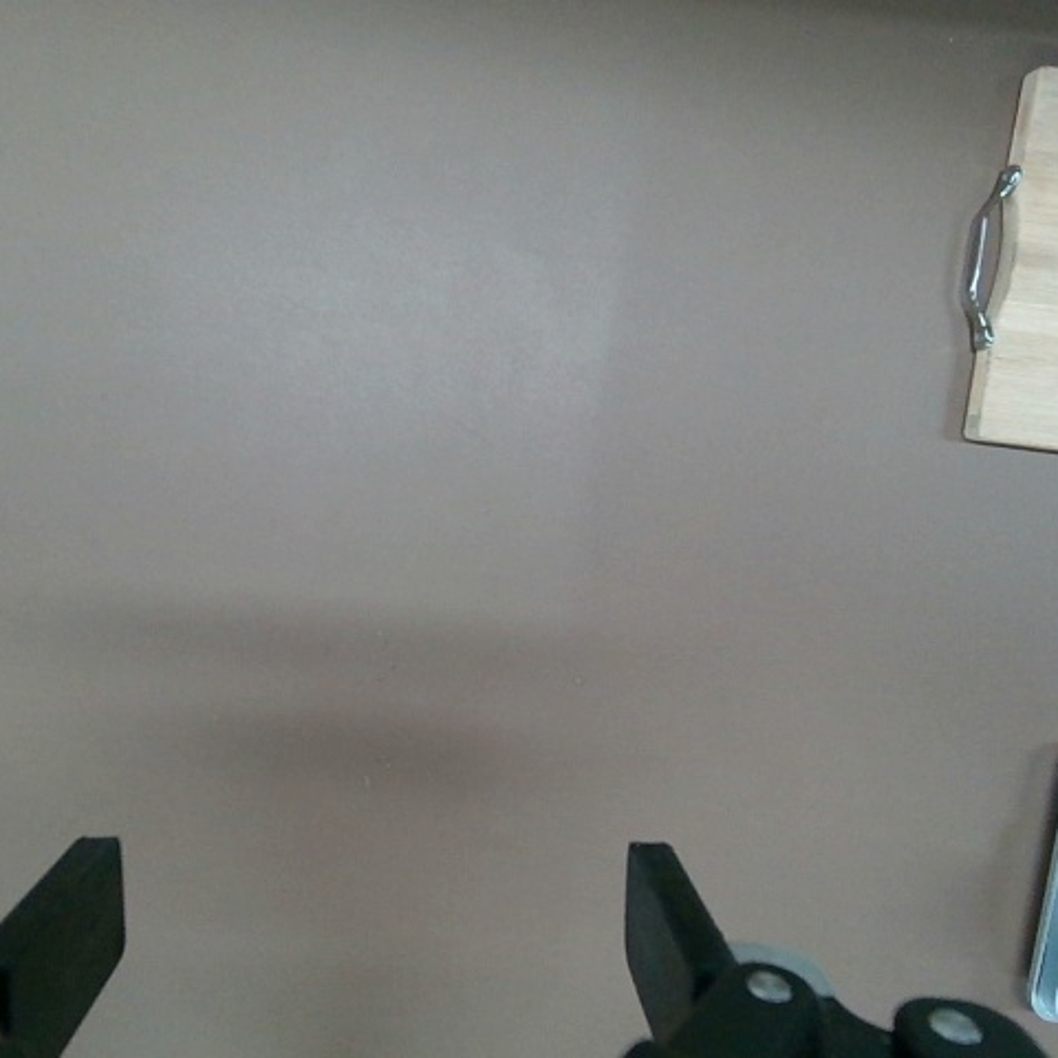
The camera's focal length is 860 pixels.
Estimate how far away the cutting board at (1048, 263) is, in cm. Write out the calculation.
True size ≈ 24.5 cm
Edge pixels: (1048, 69), (1048, 448)
Size in pixels = 448 − 69 = 379 px
Distance from the camera = focal length × true size / size in pixels = 860 × 24.5 / 379 = 55.6 cm
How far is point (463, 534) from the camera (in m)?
0.564
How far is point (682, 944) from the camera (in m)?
0.116
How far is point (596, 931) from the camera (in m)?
0.599
